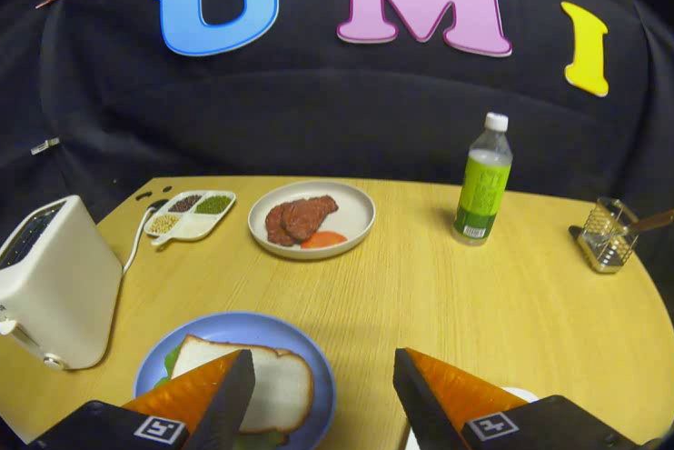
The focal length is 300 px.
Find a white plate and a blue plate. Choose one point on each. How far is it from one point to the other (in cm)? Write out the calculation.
White plate: at (350, 221), depth: about 49.3 cm
Blue plate: at (224, 327), depth: about 31.6 cm
Gap across the image: about 21.8 cm
Depth gap = 49.3 - 31.6 = 17.7 cm
Total distance = sqrt(gap across the image^2 + depth gap^2) = sqrt(21.8^2 + 17.7^2) = 28.1 cm
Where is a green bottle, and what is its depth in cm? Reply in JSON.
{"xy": [490, 157], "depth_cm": 33.4}
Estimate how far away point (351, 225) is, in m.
0.487
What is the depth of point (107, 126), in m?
0.657
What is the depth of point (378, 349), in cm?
30.2
